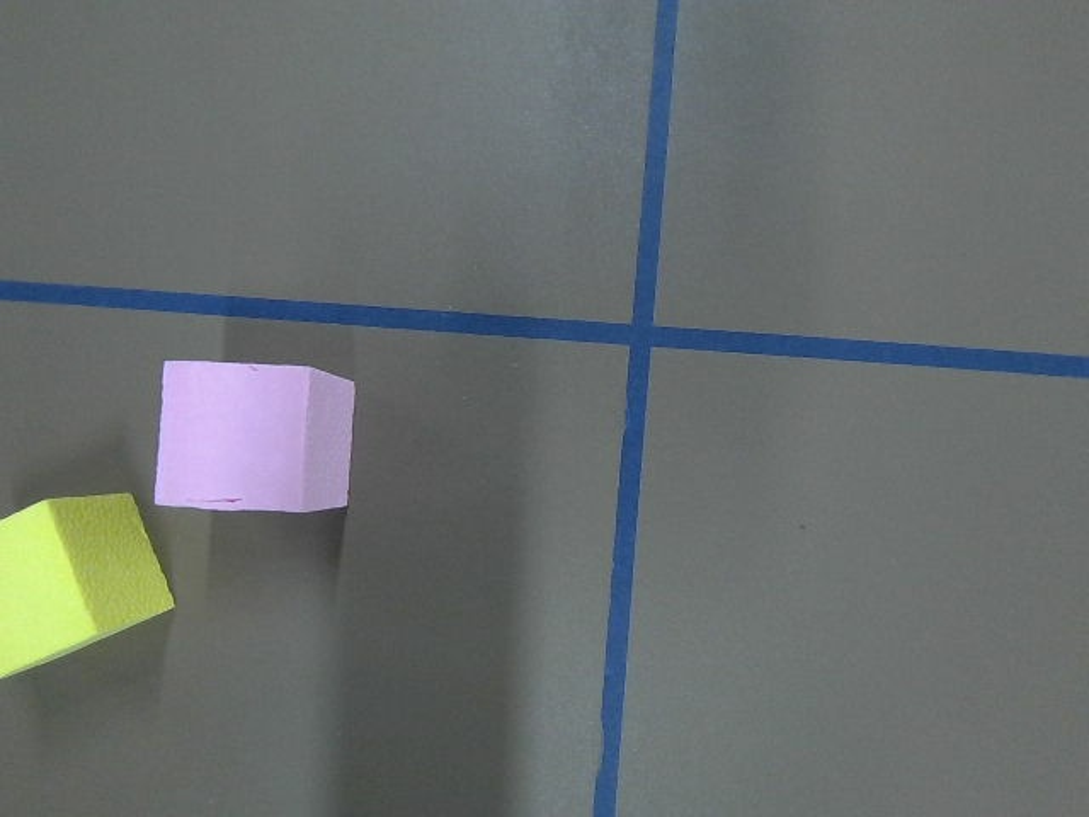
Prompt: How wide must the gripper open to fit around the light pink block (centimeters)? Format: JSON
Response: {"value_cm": 8.3}

